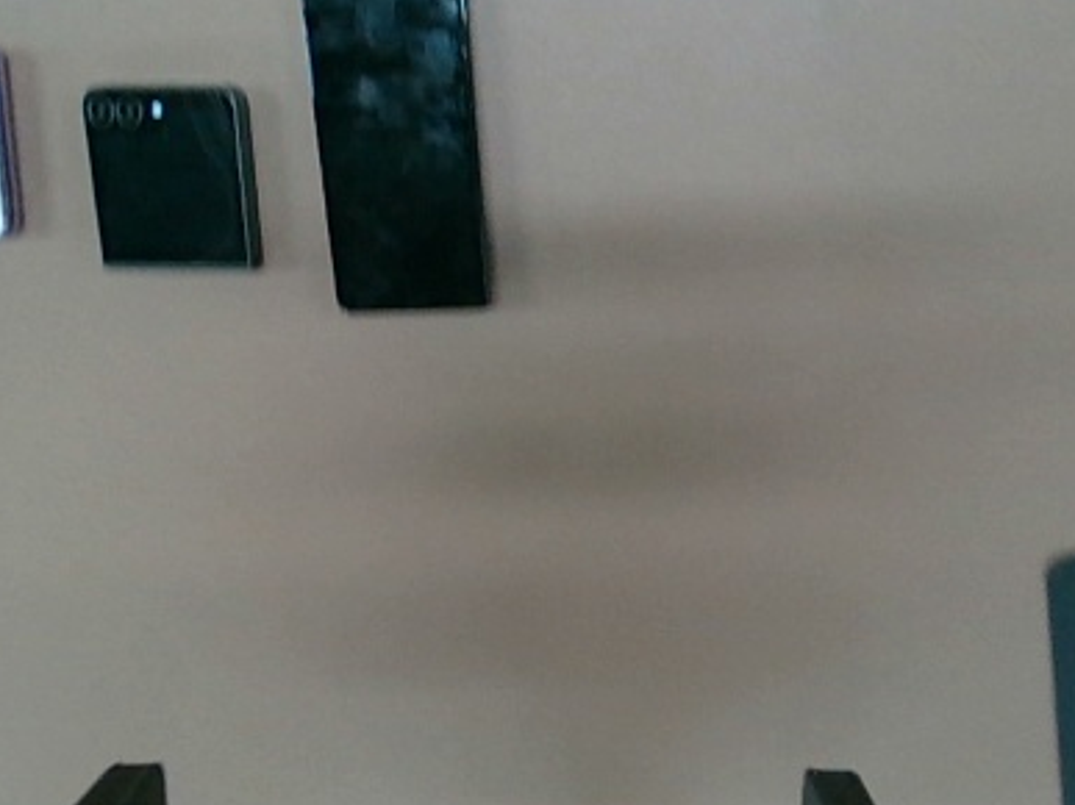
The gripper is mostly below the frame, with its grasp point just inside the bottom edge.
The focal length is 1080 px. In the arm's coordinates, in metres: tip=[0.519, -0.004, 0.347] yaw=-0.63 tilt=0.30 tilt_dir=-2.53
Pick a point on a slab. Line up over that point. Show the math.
Slab: pixel (395, 126)
Where the gripper would land: (604, 246)
Offset right in the picture ~ -0.091 m
Offset up in the picture ~ 0.055 m
Picture right, in the arm's axes = (cos(yaw), sin(yaw)) = (cos(-0.63), sin(-0.63)) = (0.808, -0.589)
Picture up, in the arm's axes = (-sin(yaw), cos(yaw)) = (0.589, 0.808)
Move = offset right * picture right + offset up * picture up = -0.091 * (0.808, -0.589) + 0.055 * (0.589, 0.808) = (-0.041, 0.098) m
New position = tip + move = (0.519, -0.004) + (-0.041, 0.098) = (0.478, 0.094) m
Distance to move = sqrt((-0.041)**2 + 0.098**2) = 0.106 m
Lined up before the move (within 0.02 m)? 0.106 >= 0.02, so no
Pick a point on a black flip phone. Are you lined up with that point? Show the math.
Black flip phone: pixel (170, 176)
Where the gripper would land: (604, 246)
Offset right in the picture ~ -0.195 m
Offset up in the picture ~ 0.035 m
Picture right, in the arm's axes = (cos(yaw), sin(yaw)) = (cos(-0.63), sin(-0.63)) = (0.808, -0.589)
Picture up, in the arm's axes = (-sin(yaw), cos(yaw)) = (0.589, 0.808)
Move = offset right * picture right + offset up * picture up = -0.195 * (0.808, -0.589) + 0.035 * (0.589, 0.808) = (-0.137, 0.143) m
New position = tip + move = (0.519, -0.004) + (-0.137, 0.143) = (0.382, 0.139) m
Distance to move = sqrt((-0.137)**2 + 0.143**2) = 0.198 m
Lined up (within 0.02 m)? 0.198 >= 0.02, so no
